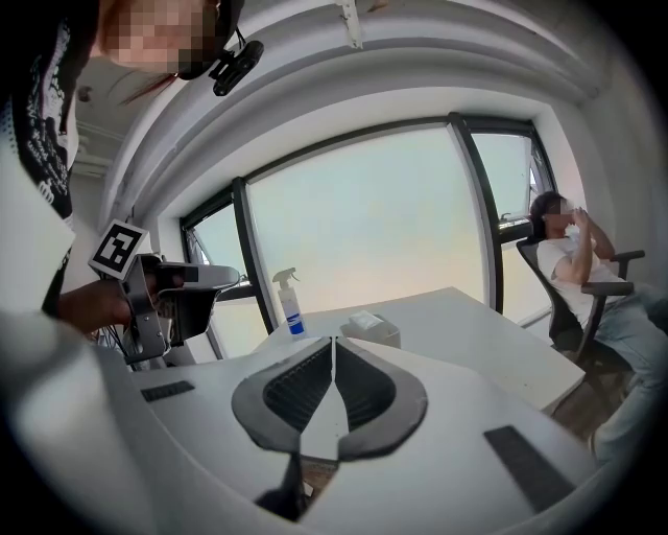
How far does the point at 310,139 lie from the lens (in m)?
0.868

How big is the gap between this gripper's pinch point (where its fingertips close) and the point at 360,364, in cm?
3.6

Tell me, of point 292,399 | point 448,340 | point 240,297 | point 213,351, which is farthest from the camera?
point 213,351

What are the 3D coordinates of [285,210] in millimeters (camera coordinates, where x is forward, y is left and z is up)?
(1095, 356, 387)

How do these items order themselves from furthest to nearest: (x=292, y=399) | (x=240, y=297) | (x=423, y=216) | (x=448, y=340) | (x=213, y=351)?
(x=213, y=351) → (x=240, y=297) → (x=423, y=216) → (x=448, y=340) → (x=292, y=399)

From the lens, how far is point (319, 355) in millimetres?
91

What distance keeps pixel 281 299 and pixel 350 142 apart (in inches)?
41.47

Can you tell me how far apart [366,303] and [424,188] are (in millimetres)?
847

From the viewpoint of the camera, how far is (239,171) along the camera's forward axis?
98.6 cm

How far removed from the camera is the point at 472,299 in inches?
17.55

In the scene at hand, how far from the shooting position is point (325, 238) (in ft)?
3.459

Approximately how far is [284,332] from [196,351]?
149.1 centimetres

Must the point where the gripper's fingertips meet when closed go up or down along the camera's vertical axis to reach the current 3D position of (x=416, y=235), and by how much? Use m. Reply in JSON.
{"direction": "up", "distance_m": 0.230}

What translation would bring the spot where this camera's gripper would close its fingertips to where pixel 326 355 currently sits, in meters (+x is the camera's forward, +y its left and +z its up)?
(-0.010, -0.002, -0.008)

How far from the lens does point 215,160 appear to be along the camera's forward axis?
31.02 inches

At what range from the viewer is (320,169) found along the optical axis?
1.003 meters

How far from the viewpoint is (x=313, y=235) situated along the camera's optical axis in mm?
1070

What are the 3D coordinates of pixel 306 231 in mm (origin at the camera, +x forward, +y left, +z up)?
(1078, 195, 224)

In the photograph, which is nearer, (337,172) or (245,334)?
(337,172)

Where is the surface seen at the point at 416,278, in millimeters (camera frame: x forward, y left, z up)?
(959, -537, -97)

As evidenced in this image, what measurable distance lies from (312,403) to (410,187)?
1.116 metres

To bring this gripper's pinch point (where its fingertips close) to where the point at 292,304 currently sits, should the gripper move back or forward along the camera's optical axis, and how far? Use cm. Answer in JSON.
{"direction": "forward", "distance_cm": 42.6}

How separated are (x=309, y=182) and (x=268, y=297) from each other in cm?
91.1

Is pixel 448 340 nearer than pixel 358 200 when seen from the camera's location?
Yes

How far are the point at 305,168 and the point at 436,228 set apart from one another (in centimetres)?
98.0

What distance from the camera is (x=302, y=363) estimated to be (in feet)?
0.255

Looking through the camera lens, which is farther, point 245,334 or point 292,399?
point 245,334
